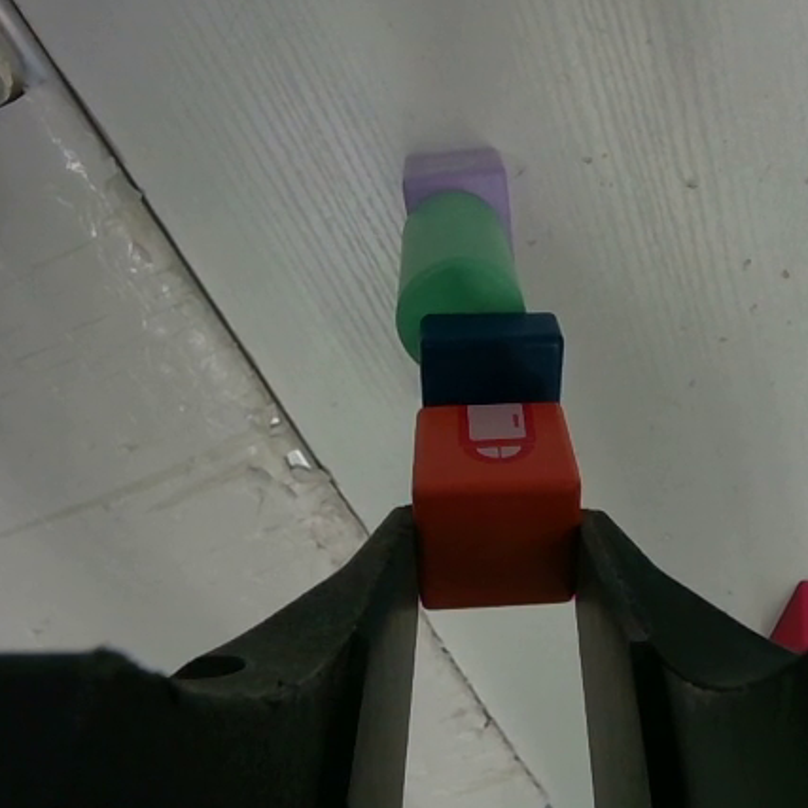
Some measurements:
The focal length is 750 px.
If a horizontal line swept up the image from its bottom edge, which would it touch first, the blue block @ (481, 358) or the pale purple block @ (477, 173)? Return JSON.
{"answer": "the blue block"}
If the camera's view of one object were obstructed by the other after lining them up, which would be getting obstructed, the red wood block @ (492, 472) or the pale purple block @ (477, 173)? Return JSON.
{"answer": "the pale purple block"}
